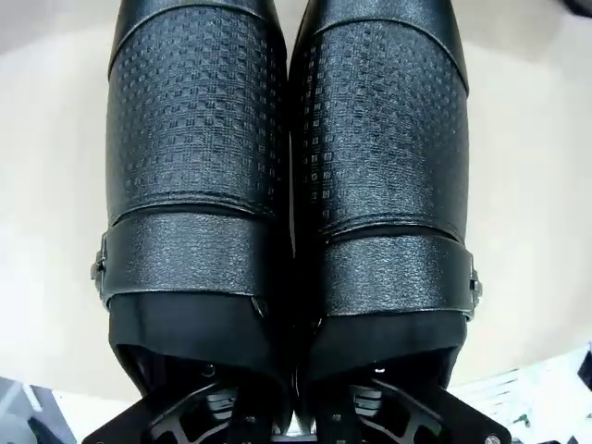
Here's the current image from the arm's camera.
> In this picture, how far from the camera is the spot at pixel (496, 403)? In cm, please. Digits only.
51.0
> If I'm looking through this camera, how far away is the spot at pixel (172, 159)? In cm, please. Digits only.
10.1
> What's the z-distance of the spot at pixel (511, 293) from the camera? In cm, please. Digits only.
27.2
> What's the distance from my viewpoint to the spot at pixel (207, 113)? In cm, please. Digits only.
10.3
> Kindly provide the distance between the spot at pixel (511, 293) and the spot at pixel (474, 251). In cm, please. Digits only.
7.5
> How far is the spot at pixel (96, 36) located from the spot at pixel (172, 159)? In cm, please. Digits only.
16.2
